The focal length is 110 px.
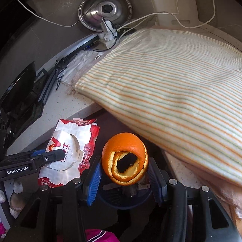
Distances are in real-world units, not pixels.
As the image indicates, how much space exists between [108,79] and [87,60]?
0.724 feet

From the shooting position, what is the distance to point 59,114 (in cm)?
27.7

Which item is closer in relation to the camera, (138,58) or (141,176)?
(141,176)

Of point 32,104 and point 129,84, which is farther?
point 32,104

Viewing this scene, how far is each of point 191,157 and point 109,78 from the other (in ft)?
0.741

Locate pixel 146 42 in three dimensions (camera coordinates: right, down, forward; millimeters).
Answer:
(81, -259, 305)

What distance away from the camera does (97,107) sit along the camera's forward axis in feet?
0.869

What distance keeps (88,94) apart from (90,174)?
0.203 meters

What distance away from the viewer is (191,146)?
12.2cm

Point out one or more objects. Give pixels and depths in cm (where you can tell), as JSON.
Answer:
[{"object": "striped cloth", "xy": [187, 89], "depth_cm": 17.1}, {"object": "orange peel", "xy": [125, 158]}, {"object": "dark blue bin", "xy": [122, 199], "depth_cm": 46.1}]

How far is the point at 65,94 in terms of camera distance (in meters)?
0.317

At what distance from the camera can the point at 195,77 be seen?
0.592ft

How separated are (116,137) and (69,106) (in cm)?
21.9

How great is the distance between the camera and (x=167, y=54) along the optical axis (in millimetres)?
245

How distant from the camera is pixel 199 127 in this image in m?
0.128

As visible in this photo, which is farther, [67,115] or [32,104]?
[32,104]

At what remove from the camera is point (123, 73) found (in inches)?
9.70

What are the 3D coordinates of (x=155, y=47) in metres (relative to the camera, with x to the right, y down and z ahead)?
(0.098, -0.218, 0.275)
